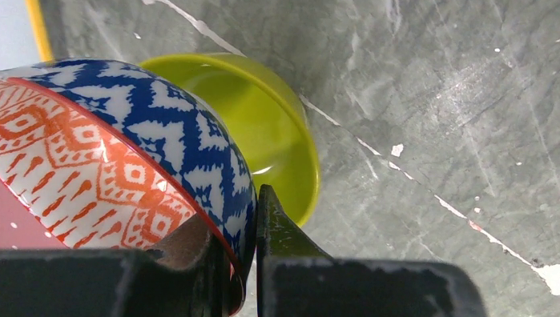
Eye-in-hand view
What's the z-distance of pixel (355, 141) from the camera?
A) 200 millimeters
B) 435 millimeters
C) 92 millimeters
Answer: A
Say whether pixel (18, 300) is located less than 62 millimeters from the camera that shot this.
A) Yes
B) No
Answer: A
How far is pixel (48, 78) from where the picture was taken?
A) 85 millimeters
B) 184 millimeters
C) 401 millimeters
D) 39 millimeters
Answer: A
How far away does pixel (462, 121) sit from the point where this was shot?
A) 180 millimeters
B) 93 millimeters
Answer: A
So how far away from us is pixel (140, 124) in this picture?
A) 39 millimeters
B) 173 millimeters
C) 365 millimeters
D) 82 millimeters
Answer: D
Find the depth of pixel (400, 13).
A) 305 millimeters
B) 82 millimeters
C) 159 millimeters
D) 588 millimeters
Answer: C
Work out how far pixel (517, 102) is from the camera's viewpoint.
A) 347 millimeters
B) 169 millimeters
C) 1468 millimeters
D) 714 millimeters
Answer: B
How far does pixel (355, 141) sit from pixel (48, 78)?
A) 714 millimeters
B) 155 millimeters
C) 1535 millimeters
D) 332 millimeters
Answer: B
